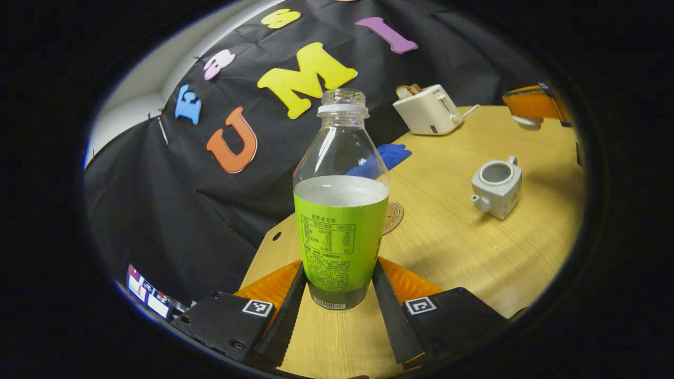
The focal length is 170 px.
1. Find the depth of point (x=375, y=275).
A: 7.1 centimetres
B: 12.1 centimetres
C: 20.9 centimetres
B: 12.1 centimetres
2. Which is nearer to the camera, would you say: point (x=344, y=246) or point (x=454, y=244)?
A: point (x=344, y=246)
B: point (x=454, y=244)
A: point (x=344, y=246)
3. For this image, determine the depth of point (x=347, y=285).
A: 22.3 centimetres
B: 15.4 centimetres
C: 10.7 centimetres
C: 10.7 centimetres
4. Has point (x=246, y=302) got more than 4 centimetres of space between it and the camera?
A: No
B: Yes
B: Yes
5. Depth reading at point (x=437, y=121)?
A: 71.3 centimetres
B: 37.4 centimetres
B: 37.4 centimetres
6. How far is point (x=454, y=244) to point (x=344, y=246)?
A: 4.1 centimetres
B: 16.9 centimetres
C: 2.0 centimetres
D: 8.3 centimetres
B: 16.9 centimetres
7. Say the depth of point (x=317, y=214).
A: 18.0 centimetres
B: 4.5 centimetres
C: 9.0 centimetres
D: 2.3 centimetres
C: 9.0 centimetres
